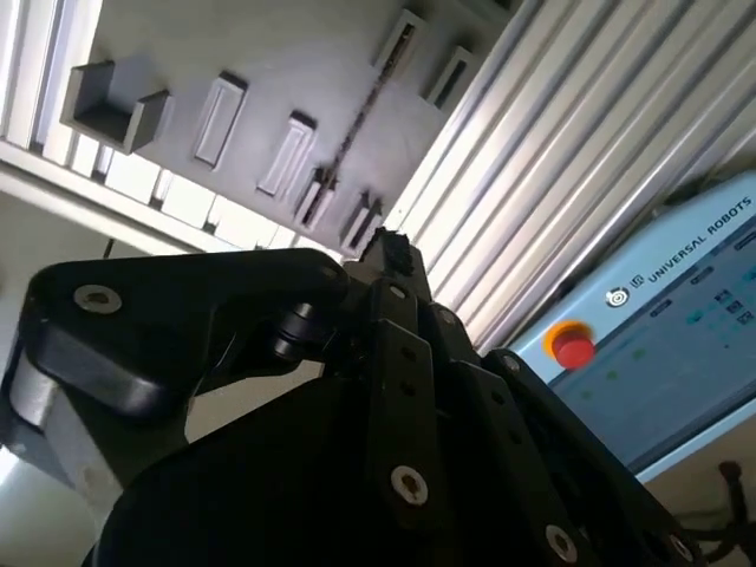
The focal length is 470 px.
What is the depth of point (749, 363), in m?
0.387
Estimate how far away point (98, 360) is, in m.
0.065
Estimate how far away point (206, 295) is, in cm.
8.6
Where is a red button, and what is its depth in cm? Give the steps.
Position in the image: (573, 347)
Endpoints: (555, 358), (590, 340)
Size in pixels = sqrt((590 - 555)**2 + (358 - 340)**2) = 39 px
Actual size ~ 2.8 cm
Depth = focal length * actual size / size in pixels = 470 * 2.8 / 39 = 33.7 cm
